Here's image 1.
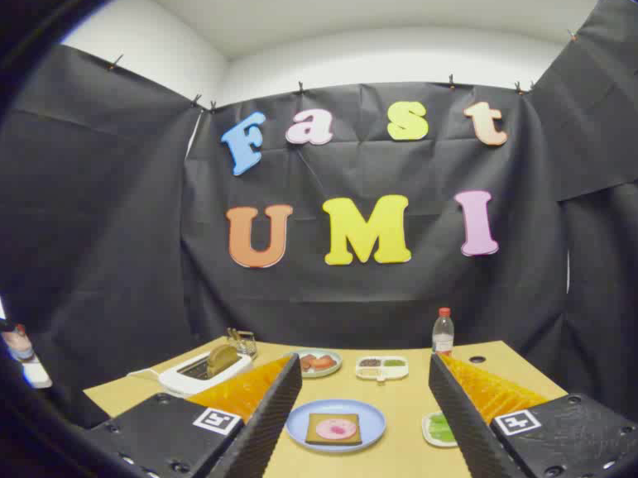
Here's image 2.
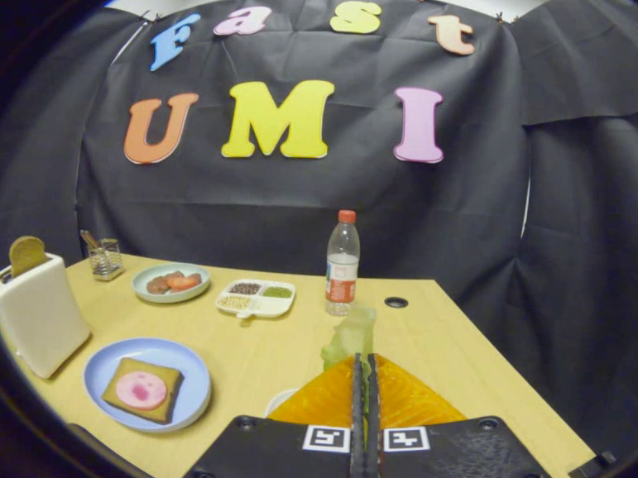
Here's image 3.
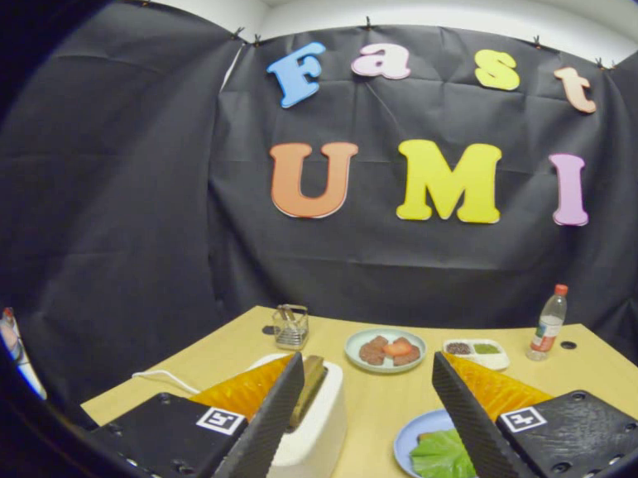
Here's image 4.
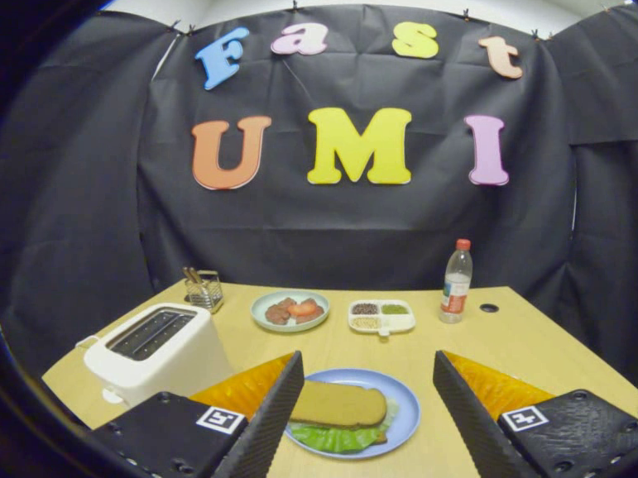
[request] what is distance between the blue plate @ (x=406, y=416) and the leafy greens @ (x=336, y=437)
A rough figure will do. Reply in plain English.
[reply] Around 107 mm, point to point.
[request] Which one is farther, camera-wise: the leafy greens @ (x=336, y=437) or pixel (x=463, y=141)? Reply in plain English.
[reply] My answer is pixel (x=463, y=141).
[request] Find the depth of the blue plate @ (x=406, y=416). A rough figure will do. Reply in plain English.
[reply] Its depth is about 270 mm.
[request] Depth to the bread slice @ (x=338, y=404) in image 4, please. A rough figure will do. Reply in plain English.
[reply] The depth is 283 mm.
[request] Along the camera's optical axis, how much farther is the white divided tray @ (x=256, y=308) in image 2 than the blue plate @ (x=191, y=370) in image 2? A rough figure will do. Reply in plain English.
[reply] I'd say 221 mm.
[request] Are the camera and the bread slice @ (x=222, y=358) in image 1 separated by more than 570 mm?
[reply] No
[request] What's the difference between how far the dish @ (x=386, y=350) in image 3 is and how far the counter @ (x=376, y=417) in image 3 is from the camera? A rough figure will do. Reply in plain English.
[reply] The gap is 212 mm.
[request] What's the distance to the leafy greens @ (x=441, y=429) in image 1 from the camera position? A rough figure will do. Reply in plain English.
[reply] The camera is 342 mm from the leafy greens @ (x=441, y=429) in image 1.
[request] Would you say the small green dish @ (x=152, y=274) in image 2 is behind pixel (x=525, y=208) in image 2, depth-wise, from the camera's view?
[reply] No
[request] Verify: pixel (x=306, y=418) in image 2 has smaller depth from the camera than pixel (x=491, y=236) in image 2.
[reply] Yes
